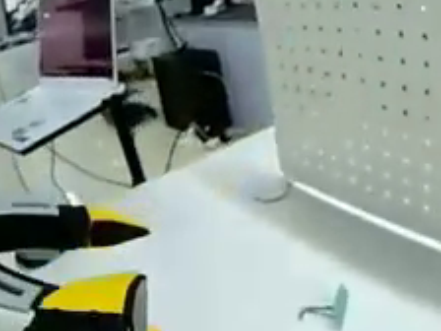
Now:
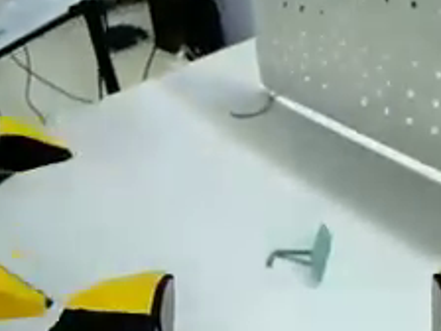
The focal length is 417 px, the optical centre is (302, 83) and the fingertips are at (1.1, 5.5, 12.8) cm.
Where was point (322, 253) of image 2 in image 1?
[341, 307]
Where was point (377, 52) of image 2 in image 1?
[381, 146]
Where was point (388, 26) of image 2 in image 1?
[391, 126]
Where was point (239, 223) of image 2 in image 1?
[267, 288]
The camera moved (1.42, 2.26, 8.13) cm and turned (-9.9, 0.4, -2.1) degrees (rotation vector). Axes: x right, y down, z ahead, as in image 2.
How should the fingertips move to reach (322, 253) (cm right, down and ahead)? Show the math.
Match in image 1: (341, 307)
Lens distortion: too large to triangulate
Depth by eye ≈ 27.6 cm
Right of the camera ≈ 1.4 cm
Down from the camera ≈ 11.9 cm
From the fingertips = (right, down, depth) - fingertips = (1.4, 11.9, 27.6) - (1.1, 5.5, 12.8) = (0.3, 6.4, 14.8) cm
Is that point where the fingertips would close? no
